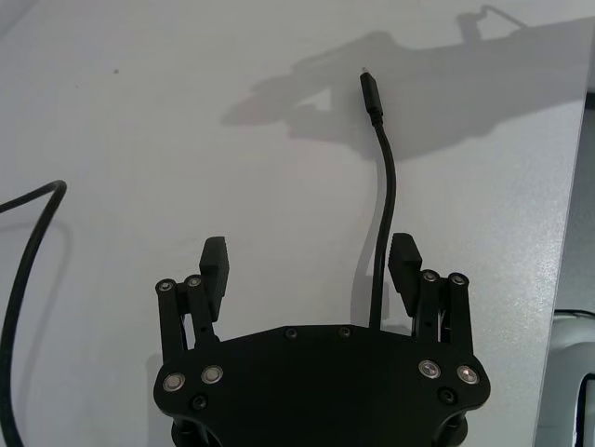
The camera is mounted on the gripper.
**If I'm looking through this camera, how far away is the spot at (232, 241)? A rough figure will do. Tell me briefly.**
Approximately 10 in.

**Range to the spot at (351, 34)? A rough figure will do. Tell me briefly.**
Depth: 12 in.

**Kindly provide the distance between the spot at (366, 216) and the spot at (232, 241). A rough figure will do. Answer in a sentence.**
I get 3 in.

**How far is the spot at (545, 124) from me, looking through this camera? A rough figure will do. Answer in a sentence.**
The depth is 10 in.

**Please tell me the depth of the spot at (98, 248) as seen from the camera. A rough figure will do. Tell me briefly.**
Approximately 10 in.

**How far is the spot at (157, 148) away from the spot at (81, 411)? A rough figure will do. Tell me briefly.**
Somewhere around 7 in.

